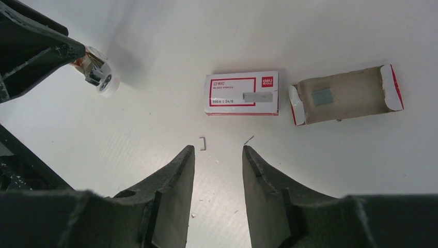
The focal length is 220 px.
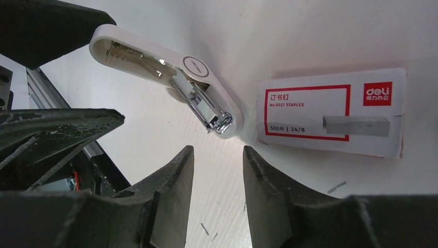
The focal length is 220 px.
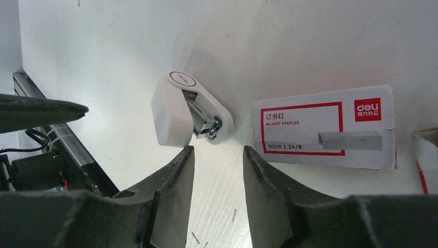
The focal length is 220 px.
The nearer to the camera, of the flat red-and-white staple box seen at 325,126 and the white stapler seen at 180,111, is the flat red-and-white staple box.
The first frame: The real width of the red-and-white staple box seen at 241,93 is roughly 1.5 inches.
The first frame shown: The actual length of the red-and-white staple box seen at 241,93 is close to 2.6 inches.
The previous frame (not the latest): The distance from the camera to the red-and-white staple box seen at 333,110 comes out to 4.1 inches.
